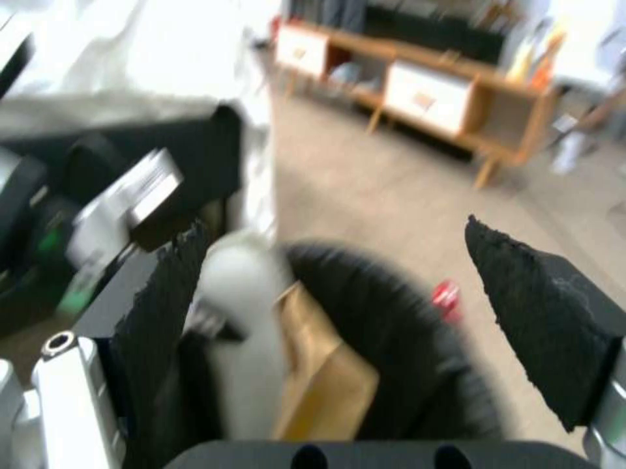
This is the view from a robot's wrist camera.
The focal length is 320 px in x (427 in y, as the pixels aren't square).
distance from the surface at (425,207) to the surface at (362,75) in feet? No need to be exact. The straight-line distance between the surface at (425,207) and the surface at (362,75) is 3 feet.
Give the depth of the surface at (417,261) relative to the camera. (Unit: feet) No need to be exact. The distance from the camera to the surface at (417,261) comes out to 4 feet.
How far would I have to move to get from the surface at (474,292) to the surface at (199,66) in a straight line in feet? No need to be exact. The 3D distance between the surface at (474,292) and the surface at (199,66) comes to 3 feet.
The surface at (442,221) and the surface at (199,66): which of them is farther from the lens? Of the surface at (442,221) and the surface at (199,66), the more remote from the camera is the surface at (442,221).
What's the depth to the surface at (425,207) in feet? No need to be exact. The picture puts the surface at (425,207) at a depth of 5 feet.
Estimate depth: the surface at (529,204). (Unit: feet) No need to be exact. The range from the camera to the surface at (529,204) is 6 feet.
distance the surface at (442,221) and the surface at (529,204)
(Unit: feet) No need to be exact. The distance from the surface at (442,221) to the surface at (529,204) is 2 feet.
